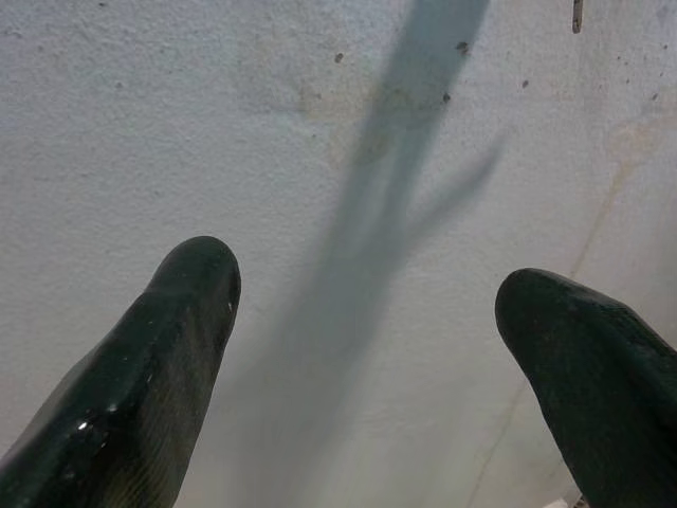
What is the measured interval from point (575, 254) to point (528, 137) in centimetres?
13.9

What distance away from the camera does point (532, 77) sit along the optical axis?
24.2 centimetres

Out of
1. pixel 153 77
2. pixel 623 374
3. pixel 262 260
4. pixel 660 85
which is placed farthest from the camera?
pixel 660 85

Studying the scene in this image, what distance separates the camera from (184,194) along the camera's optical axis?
20.6 cm

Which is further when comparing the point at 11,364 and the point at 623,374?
the point at 11,364

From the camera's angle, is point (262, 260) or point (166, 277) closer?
point (166, 277)

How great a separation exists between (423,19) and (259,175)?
0.355ft

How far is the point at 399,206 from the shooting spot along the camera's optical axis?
25.9 centimetres

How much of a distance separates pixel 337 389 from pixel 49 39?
27.7cm

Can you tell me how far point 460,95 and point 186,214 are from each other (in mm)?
157

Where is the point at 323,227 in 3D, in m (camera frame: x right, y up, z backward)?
(-0.011, 0.013, -0.246)

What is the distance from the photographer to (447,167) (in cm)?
25.6

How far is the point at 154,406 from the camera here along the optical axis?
0.060 m

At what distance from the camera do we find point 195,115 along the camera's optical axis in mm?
188

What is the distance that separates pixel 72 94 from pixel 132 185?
43 millimetres

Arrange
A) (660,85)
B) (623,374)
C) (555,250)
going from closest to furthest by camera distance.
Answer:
(623,374)
(660,85)
(555,250)

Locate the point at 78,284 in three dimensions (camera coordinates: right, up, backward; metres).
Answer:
(-0.130, -0.017, -0.211)

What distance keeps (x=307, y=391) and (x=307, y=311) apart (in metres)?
0.079

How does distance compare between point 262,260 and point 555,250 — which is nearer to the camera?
point 262,260

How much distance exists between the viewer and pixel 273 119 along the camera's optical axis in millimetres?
202

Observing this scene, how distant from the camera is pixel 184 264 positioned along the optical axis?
8.7cm

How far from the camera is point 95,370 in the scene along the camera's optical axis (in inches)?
2.32

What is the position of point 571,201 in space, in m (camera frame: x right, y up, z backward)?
(0.169, 0.036, -0.314)
